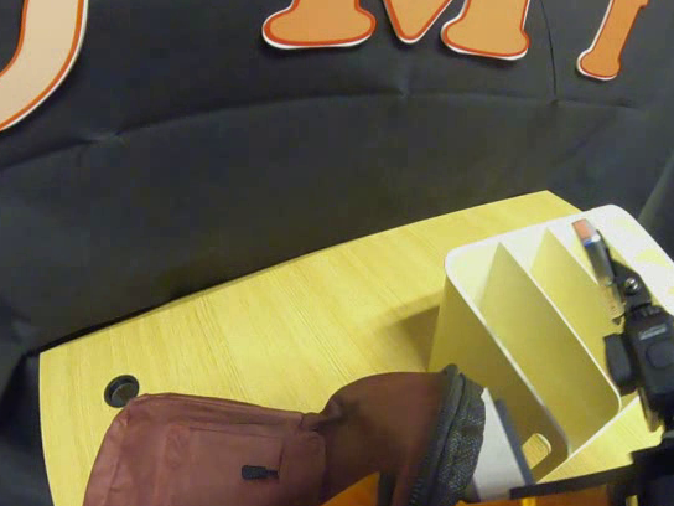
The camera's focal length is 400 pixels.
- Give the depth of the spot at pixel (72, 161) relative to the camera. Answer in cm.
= 34
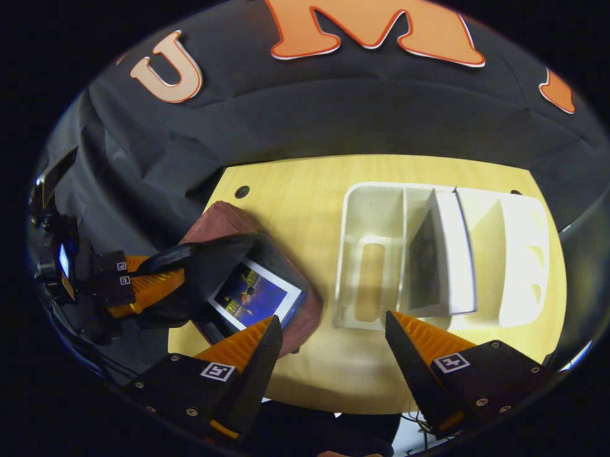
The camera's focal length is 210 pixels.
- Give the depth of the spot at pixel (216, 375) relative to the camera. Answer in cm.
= 6
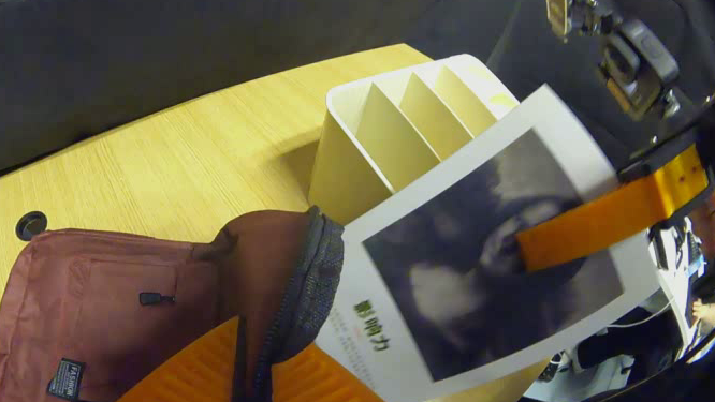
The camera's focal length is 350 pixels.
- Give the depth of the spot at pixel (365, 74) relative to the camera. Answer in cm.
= 71
